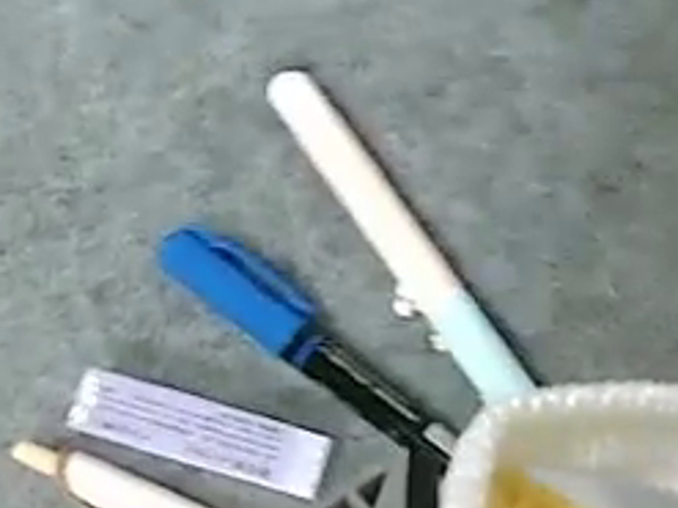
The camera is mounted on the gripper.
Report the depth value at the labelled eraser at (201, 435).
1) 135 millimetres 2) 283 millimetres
2
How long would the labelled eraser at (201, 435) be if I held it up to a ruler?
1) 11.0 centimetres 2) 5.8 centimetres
2
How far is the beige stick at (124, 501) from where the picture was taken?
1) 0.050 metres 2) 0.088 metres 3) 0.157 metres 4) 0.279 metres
4
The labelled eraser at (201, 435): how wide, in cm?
1.5 centimetres
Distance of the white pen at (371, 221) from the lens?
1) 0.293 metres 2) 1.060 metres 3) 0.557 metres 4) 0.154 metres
1
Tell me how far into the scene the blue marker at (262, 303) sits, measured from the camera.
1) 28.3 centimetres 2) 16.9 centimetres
1
